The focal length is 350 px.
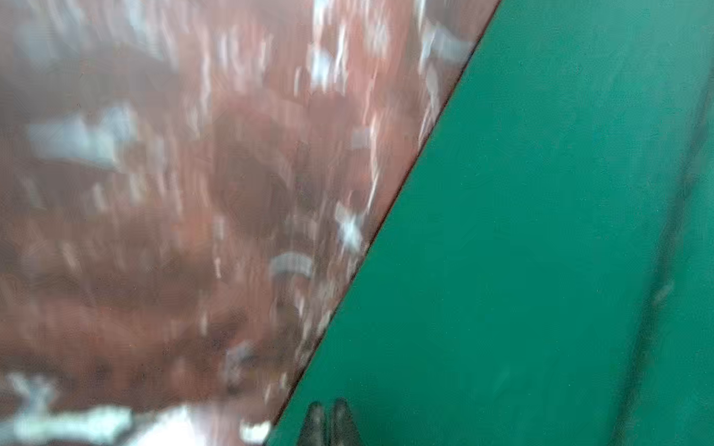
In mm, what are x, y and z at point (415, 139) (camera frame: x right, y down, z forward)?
(22, -31, 139)

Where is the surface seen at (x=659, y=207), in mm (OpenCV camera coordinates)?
(82, -4, 103)

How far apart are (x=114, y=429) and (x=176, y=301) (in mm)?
29

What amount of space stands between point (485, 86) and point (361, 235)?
0.259ft

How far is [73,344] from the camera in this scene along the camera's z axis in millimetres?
64

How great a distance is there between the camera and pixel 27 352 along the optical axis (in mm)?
59

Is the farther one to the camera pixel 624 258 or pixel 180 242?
pixel 624 258

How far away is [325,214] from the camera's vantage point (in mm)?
110

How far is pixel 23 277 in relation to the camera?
5.6 centimetres

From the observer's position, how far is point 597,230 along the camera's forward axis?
0.10m

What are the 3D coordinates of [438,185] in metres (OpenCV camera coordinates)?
(0.030, -0.013, 0.132)

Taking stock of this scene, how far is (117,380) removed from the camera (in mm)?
72

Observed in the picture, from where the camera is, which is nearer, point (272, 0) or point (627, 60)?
point (272, 0)

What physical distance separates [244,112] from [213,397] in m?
0.07

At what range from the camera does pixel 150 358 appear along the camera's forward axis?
7.6 cm

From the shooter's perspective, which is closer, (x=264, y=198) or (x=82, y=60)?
(x=82, y=60)

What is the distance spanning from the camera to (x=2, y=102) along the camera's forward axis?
0.05 meters

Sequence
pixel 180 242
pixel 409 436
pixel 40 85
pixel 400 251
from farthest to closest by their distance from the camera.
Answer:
pixel 400 251
pixel 409 436
pixel 180 242
pixel 40 85

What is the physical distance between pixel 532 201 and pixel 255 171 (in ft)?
0.28

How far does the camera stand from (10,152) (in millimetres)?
52

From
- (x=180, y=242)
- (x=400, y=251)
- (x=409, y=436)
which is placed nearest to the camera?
(x=180, y=242)

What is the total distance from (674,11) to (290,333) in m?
0.17

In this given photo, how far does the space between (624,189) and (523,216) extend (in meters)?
0.03
